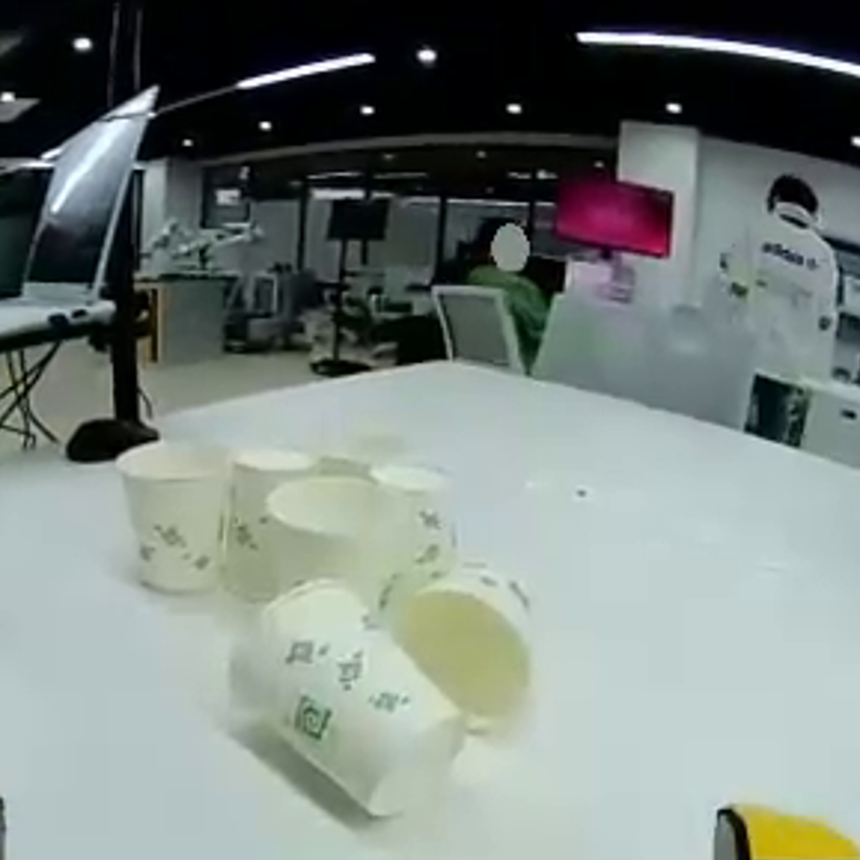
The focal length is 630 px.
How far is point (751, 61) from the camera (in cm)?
278.1
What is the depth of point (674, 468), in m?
0.734
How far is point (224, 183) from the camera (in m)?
5.441
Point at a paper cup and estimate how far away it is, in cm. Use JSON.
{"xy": [177, 480], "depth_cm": 35.1}
